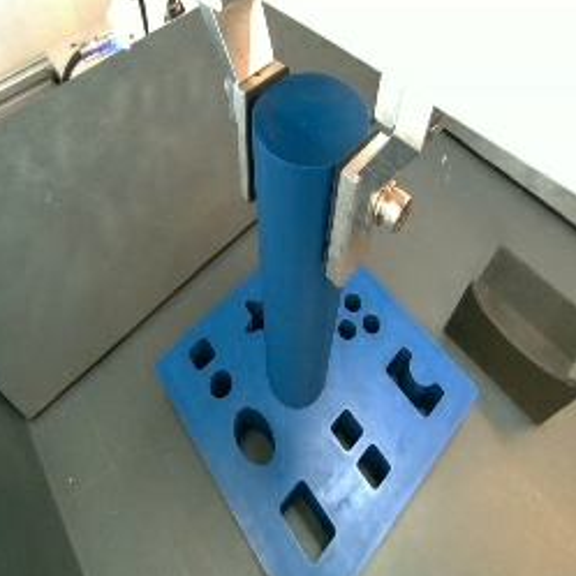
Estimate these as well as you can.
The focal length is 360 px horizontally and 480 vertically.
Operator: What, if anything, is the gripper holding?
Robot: The gripper is holding a blue cylinder between its two jaws.
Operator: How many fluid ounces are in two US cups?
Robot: 16 fluid ounces
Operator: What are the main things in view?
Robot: A gripper, a blue cylinder, a blue board with holes, and a dark block with a curved cutout
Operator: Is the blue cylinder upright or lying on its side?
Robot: Upright
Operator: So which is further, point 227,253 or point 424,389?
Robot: point 227,253
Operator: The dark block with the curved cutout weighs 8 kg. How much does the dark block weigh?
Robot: 8 kg
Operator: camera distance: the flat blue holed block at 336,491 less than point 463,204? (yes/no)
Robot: yes
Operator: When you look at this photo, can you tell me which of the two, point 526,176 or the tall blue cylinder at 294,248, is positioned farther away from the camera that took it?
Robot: point 526,176
